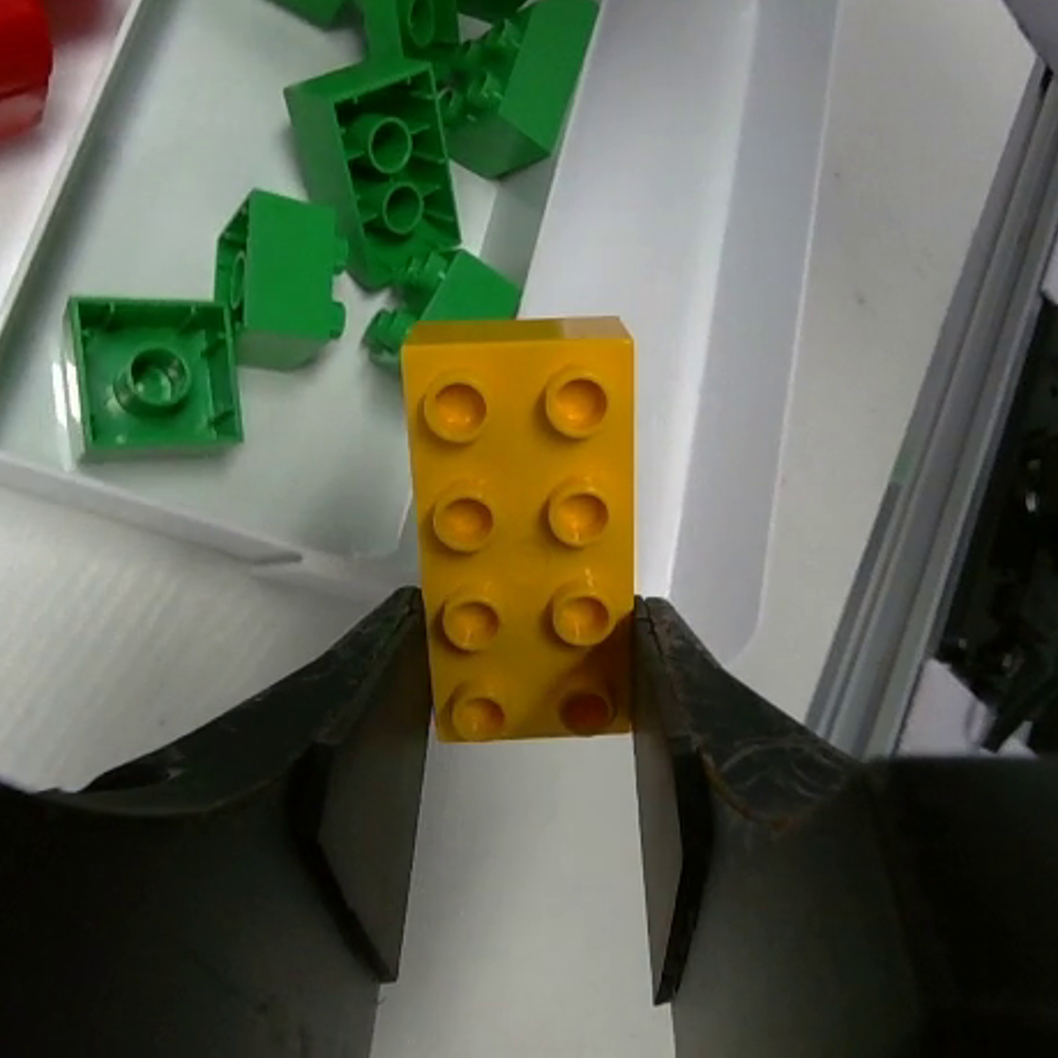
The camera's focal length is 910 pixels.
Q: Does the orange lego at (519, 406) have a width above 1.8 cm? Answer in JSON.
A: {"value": true}
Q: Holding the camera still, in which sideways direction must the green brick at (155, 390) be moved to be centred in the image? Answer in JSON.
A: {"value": "right"}
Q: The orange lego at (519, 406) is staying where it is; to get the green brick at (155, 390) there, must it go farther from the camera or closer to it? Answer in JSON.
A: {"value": "closer"}
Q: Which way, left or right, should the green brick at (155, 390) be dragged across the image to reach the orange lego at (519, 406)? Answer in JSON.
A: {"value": "right"}
